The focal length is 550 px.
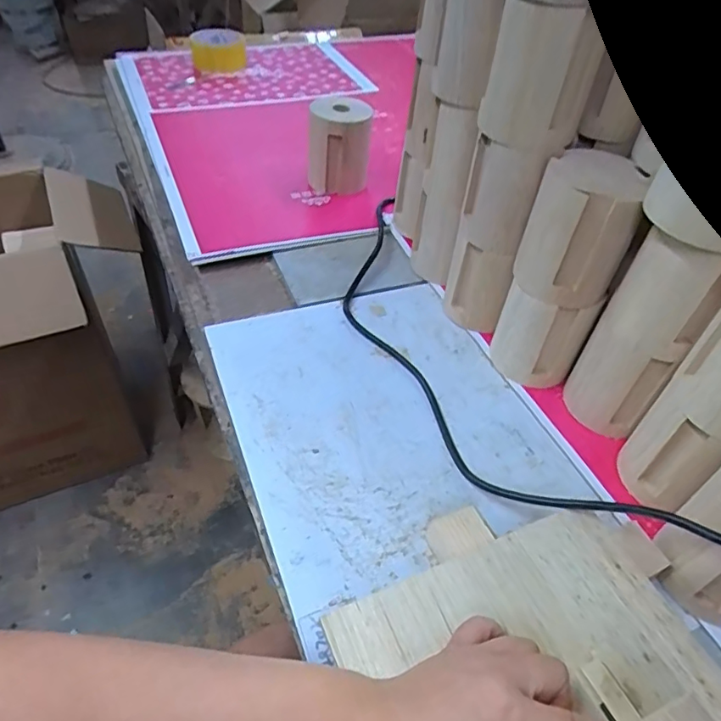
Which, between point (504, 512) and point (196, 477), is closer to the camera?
point (504, 512)

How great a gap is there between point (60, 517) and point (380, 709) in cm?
108.7

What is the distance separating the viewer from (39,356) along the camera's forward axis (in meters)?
0.86

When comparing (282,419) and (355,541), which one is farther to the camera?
(282,419)

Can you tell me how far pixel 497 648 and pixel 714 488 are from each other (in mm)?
181

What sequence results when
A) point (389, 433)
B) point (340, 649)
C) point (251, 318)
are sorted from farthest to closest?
1. point (251, 318)
2. point (389, 433)
3. point (340, 649)

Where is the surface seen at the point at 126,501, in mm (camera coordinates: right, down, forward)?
(-493, 298, 1161)

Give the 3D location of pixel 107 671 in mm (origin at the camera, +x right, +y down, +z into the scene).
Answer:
(-110, 135, 238)

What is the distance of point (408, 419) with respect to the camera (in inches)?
19.22

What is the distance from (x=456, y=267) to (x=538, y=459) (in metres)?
0.21

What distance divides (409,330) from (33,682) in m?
0.43

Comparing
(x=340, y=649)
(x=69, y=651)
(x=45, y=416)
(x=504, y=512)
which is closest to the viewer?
(x=69, y=651)

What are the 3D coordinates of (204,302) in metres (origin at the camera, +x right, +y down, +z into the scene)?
(-0.169, -0.063, 0.596)

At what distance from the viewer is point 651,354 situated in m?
0.43

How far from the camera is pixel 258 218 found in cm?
78.3

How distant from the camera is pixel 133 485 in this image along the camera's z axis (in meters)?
1.20

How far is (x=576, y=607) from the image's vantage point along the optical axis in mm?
351

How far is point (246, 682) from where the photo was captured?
0.26m

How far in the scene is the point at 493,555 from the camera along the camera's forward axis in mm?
371

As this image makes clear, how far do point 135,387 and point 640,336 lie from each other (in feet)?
4.06

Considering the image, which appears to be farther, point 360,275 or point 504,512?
point 360,275

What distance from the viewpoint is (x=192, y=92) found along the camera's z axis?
3.187ft

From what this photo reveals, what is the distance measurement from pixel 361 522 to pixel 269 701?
0.560 ft
